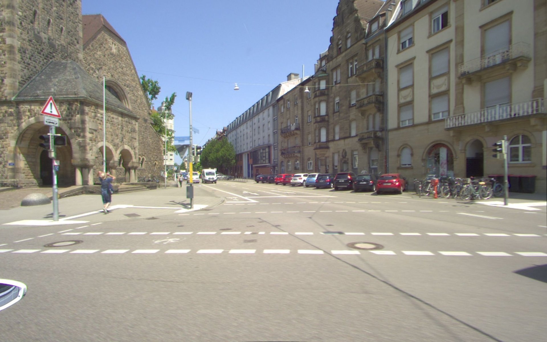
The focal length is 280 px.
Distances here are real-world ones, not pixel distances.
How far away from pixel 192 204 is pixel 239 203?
11.2 feet

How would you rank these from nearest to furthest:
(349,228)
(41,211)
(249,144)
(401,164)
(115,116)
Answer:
(349,228), (41,211), (115,116), (401,164), (249,144)

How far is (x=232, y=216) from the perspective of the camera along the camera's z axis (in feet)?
38.6

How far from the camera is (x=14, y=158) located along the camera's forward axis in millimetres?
20638

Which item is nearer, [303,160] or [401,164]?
[401,164]

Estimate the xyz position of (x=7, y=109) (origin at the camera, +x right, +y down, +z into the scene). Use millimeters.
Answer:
(-19595, -4765, 20592)

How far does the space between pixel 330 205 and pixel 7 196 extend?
20.7 meters

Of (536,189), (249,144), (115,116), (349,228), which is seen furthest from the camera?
(249,144)

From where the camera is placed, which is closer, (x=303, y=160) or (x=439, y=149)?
(x=439, y=149)

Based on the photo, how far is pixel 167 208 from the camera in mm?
14681

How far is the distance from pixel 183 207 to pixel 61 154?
1747 cm

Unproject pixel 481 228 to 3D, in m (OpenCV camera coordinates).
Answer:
(5.98, 1.46, 8.05)

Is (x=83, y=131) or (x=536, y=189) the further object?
(x=83, y=131)

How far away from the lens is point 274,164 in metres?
60.2

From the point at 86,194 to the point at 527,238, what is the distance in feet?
77.4

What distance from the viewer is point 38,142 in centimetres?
2238

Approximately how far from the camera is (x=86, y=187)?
20143 mm

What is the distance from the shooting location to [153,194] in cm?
2197

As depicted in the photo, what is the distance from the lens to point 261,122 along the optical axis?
6754 centimetres

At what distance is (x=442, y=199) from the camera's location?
17.3 metres

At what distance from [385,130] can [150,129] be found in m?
34.1

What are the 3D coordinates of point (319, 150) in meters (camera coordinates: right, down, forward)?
(6.45, -3.48, 39.81)

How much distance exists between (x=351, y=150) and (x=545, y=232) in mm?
27176
